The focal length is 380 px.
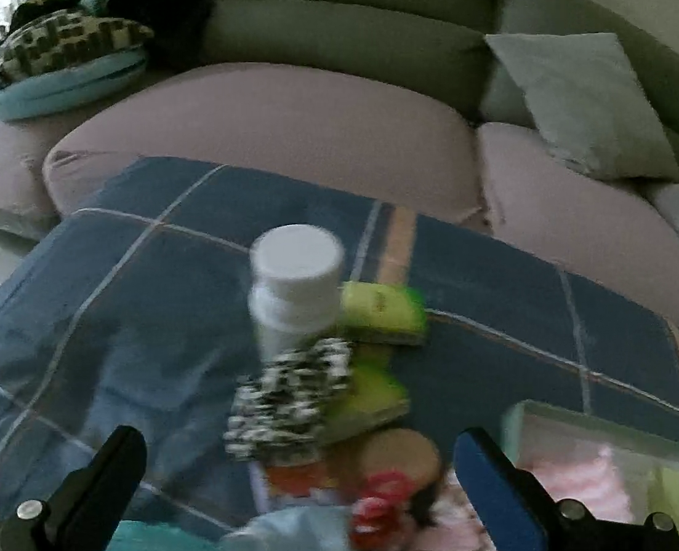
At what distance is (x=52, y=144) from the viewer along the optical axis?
0.575 m

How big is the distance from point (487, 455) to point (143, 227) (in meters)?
0.352

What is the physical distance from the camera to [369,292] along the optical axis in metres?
0.296

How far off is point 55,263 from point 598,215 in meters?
0.759

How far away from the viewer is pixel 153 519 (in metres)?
0.171

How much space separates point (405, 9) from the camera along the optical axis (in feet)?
2.584

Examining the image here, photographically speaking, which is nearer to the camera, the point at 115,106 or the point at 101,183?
the point at 101,183

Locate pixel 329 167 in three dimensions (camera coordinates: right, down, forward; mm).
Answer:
(-11, -143, 486)

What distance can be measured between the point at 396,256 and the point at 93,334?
27.6 centimetres

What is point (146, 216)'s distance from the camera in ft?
1.146

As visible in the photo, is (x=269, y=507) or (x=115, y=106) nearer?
(x=269, y=507)

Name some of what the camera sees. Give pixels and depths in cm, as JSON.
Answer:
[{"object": "grey-and-mauve sofa", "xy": [300, 110], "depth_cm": 60.4}, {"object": "patterned cushion", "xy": [72, 39], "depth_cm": 58.4}, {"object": "round wooden lid", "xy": [401, 455], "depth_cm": 21.5}, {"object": "black-and-white patterned cloth", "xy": [293, 400], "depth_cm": 19.6}, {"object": "white bottle", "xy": [297, 288], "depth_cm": 20.3}, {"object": "blue plaid cloth", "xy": [103, 319], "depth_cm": 25.5}]

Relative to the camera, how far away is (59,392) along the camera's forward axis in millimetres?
212

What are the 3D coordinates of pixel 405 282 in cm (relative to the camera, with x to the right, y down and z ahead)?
(6.0, 0.6, 33.6)

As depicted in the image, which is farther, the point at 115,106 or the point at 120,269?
the point at 115,106

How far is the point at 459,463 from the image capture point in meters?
0.103

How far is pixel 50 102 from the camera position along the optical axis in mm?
574

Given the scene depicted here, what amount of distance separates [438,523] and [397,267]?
0.740 ft
